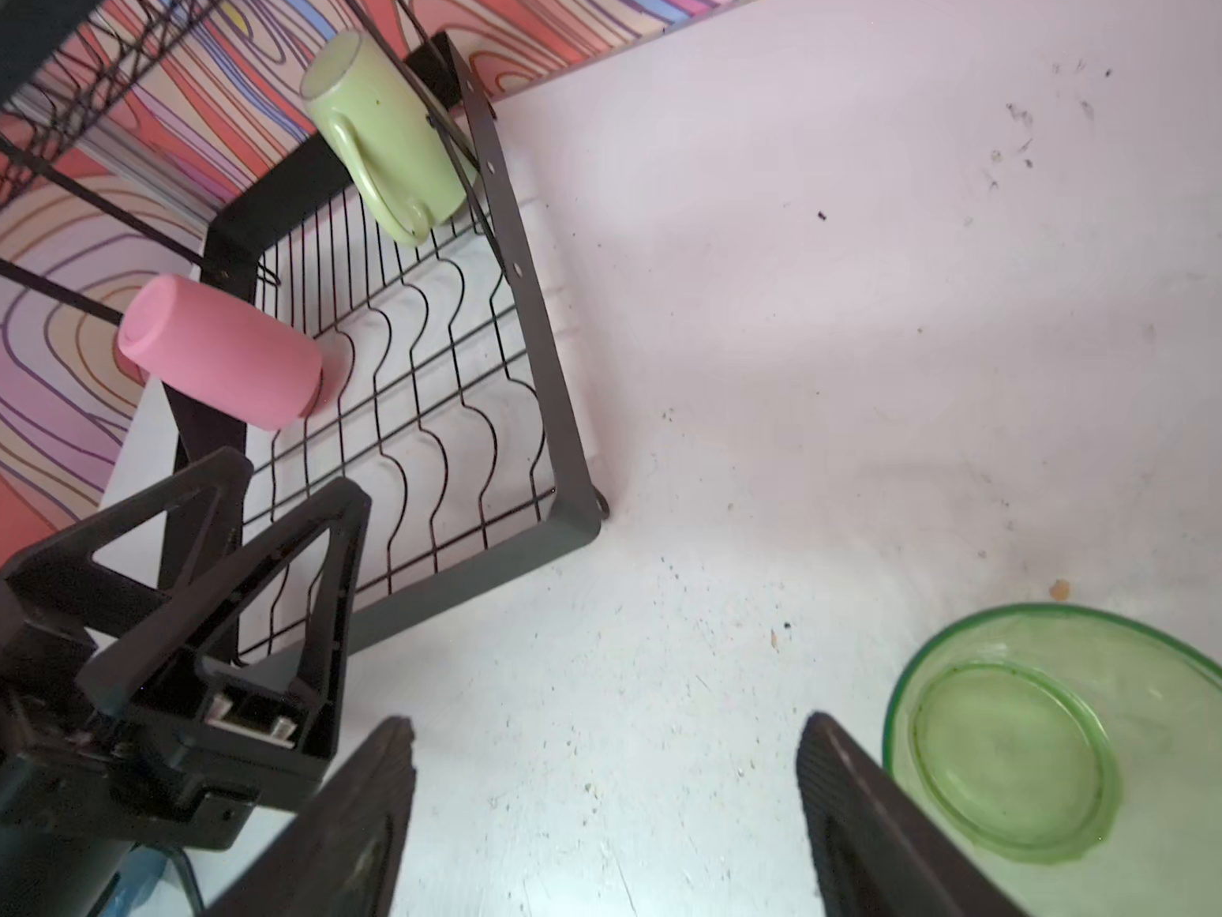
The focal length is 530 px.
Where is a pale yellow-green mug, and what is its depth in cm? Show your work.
Location: (366, 109)
Opposite edges: (342, 161), (425, 108)
Span in the image = sqrt((425 - 342)^2 + (161 - 108)^2) = 98 px
Actual span ≈ 6.6 cm
Depth = focal length * actual span / span in the image = 530 * 6.6 / 98 = 35.7 cm
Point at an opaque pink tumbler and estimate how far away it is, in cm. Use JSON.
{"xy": [229, 355], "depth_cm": 36.1}
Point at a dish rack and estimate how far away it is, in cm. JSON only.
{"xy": [440, 421], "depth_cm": 34.9}
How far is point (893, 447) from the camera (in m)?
0.248
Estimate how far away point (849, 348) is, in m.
0.272
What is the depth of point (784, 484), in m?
0.264
